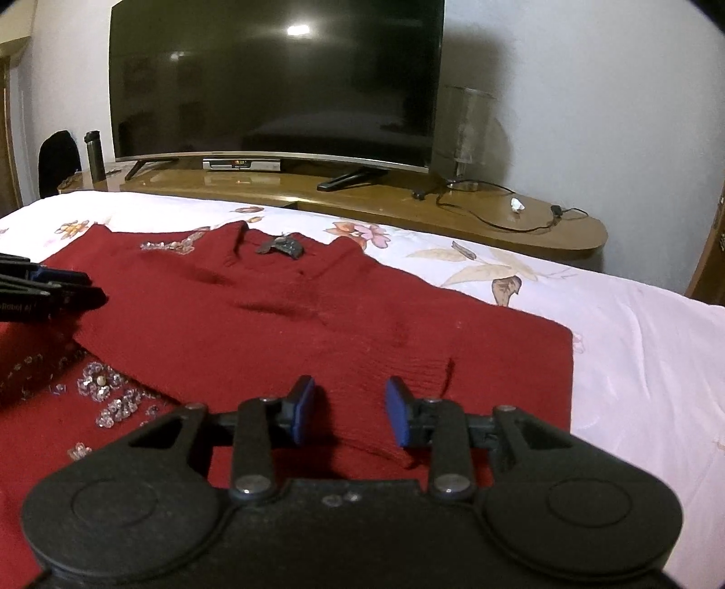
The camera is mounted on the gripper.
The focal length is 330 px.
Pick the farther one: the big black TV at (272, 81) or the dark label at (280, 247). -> big black TV
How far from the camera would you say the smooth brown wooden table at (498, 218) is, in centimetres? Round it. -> 72
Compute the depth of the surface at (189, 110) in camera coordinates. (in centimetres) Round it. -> 81
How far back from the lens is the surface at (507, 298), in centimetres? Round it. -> 25
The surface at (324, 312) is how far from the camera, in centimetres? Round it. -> 21
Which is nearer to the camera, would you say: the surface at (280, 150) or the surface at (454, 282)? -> surface at (454, 282)
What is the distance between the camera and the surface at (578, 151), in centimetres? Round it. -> 79
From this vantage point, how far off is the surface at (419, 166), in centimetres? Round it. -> 75
